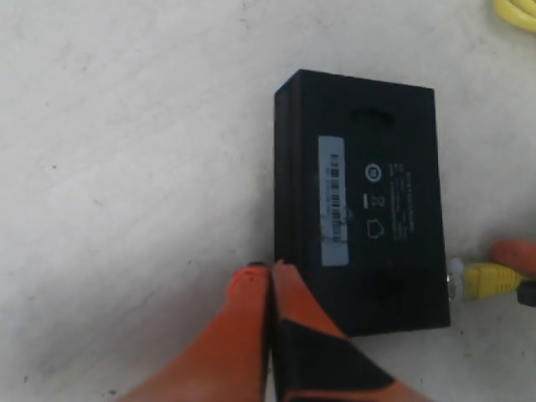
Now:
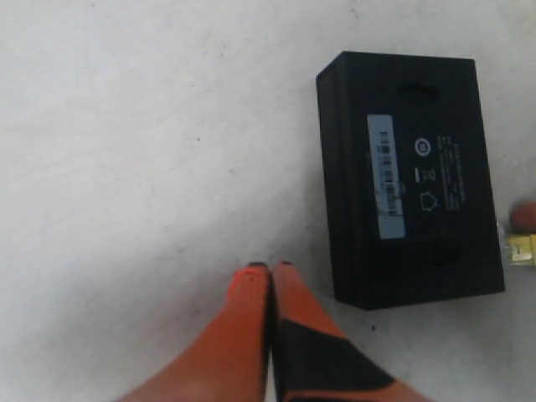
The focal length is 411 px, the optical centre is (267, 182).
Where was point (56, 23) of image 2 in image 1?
out of view
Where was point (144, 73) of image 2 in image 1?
out of view
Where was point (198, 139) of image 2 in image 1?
[55, 166]
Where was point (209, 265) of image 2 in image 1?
[67, 312]
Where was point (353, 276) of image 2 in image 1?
hidden
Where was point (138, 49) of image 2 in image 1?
out of view
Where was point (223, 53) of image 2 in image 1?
[87, 66]
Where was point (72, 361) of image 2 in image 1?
out of view
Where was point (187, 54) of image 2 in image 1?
[41, 69]
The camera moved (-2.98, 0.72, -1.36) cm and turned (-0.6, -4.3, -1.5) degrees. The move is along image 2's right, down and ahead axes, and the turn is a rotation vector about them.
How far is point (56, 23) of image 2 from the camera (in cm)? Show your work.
In image 1: out of view, so can't triangulate
Depth by eye ≈ 13.2 cm
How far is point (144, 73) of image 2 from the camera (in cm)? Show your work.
In image 1: out of view, so can't triangulate
Depth by eye ≈ 13.8 cm
